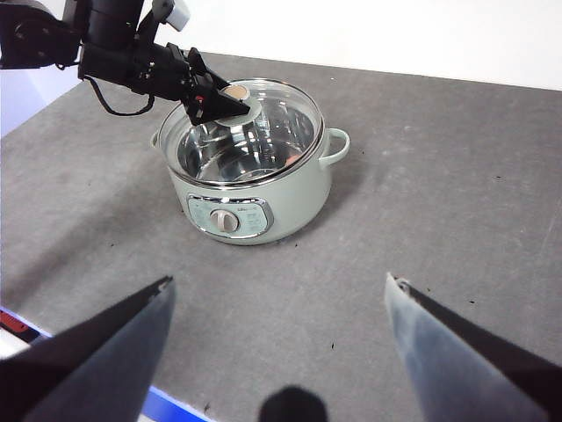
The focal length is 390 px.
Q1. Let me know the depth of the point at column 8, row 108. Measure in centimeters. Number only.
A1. 143

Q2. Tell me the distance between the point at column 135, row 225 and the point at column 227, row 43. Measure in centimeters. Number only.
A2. 62

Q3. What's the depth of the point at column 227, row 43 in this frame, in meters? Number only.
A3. 1.06

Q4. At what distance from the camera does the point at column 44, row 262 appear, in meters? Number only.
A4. 0.63

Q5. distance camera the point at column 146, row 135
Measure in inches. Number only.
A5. 33

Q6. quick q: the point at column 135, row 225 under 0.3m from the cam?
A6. no

